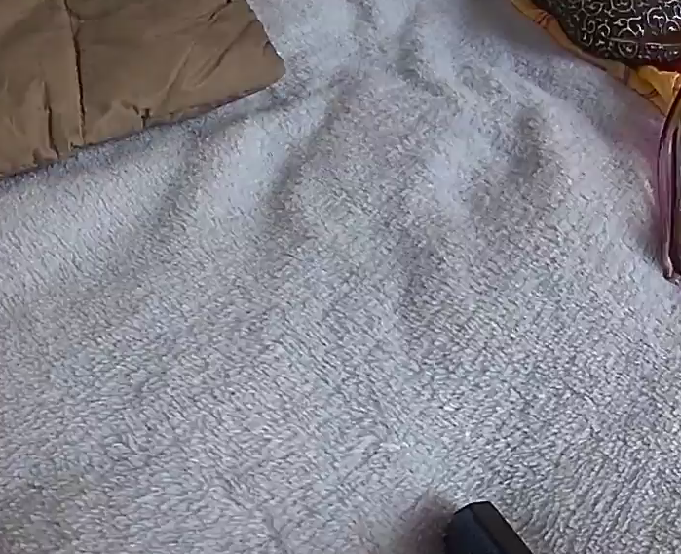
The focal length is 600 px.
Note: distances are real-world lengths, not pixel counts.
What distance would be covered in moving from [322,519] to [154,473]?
30 mm

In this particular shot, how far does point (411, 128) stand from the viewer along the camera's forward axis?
17.9 cm

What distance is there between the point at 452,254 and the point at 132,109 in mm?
99

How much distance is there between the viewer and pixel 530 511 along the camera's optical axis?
100 millimetres

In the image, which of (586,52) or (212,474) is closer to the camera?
(212,474)

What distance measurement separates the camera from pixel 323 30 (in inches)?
8.93

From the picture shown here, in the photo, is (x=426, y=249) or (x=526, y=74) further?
(x=526, y=74)

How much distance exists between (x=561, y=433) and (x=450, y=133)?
100 millimetres

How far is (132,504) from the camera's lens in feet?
0.296

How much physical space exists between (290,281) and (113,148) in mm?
72

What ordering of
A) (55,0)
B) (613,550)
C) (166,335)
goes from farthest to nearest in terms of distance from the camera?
(55,0), (166,335), (613,550)

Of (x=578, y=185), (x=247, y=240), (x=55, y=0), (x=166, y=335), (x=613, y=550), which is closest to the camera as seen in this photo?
(x=613, y=550)

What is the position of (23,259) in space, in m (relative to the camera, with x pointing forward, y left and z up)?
(0.126, 0.074, 0.005)

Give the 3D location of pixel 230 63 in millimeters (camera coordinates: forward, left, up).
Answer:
(181, 33, 69)

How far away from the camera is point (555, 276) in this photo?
13.9 centimetres

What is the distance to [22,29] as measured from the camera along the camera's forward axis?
180 mm

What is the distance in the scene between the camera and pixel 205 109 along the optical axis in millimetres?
177

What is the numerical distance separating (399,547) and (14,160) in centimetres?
13.8

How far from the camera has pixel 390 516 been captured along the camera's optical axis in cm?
9.7

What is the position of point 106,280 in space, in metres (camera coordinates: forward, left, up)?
(0.125, 0.051, 0.000)

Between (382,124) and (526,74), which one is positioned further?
(526,74)

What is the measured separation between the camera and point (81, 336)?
113 millimetres

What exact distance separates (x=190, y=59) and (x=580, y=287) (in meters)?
0.131
